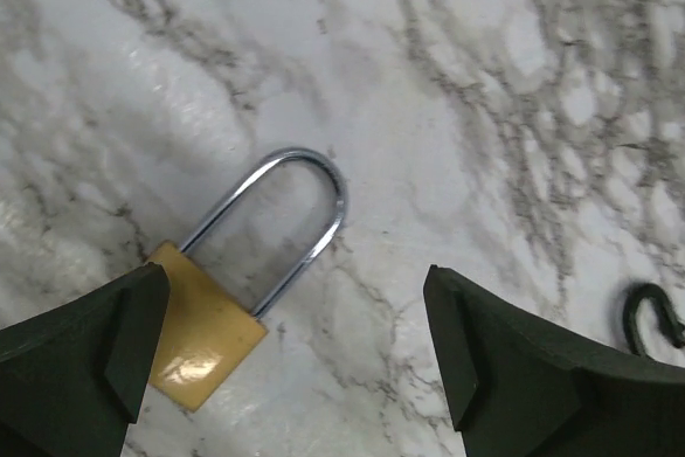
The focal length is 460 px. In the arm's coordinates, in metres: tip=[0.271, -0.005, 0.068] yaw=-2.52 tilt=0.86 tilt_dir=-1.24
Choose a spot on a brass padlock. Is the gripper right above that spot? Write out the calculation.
Brass padlock: pixel (209, 332)
Where the gripper would land: (262, 256)
Gap right in the picture ≈ -0.024 m
Gap up in the picture ≈ -0.028 m
Picture right, in the arm's axes = (cos(yaw), sin(yaw)) = (cos(-2.52), sin(-2.52)) = (-0.813, -0.582)
Picture up, in the arm's axes = (-sin(yaw), cos(yaw)) = (0.582, -0.813)
Move = gap right × picture right + gap up × picture up = -0.024 × (-0.813, -0.582) + (-0.028) × (0.582, -0.813) = (0.003, 0.037) m
Goal = tip + move = (0.271, -0.005) + (0.003, 0.037) = (0.274, 0.032) m
Length of the move = √(0.003² + 0.037²) = 0.037 m
Lined up (within 0.02 m)? 0.037 ≥ 0.02, so no
